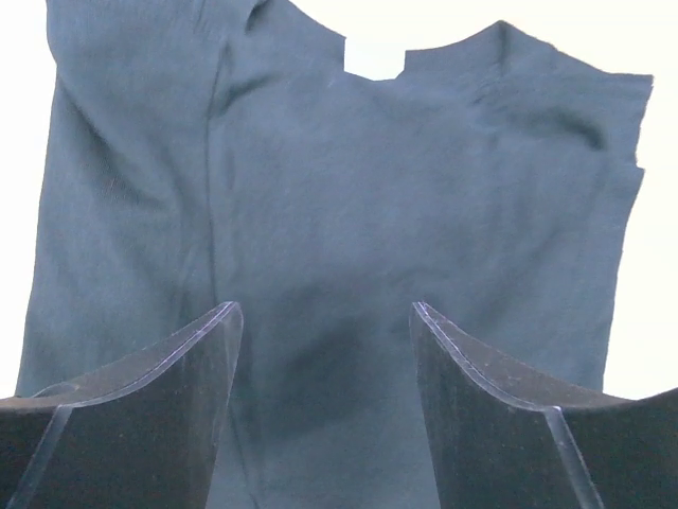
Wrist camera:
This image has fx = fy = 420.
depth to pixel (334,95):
8 inches
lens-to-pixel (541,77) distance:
8 inches
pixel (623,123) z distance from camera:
8 inches
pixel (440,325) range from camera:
5 inches
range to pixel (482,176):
8 inches
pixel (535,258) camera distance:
8 inches
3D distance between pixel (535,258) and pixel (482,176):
2 inches
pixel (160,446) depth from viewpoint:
3 inches
